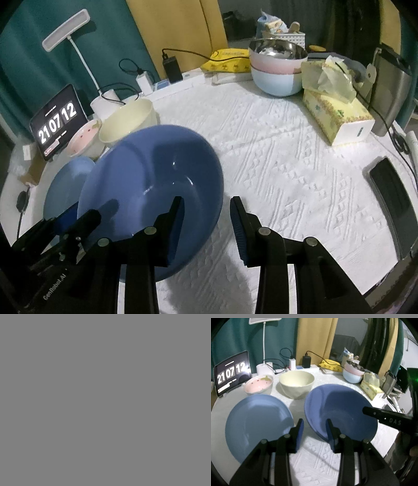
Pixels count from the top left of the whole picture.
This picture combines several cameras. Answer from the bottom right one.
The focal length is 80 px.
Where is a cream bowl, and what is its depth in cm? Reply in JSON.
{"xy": [296, 382], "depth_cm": 30.7}
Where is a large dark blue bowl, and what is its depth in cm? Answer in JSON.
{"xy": [340, 411], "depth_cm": 22.5}
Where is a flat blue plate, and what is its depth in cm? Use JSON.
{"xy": [257, 424], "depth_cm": 16.6}
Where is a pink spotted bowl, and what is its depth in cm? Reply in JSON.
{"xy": [259, 385], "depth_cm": 26.5}
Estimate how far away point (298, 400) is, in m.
0.27
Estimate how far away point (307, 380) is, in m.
0.30
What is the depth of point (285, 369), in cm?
42.5
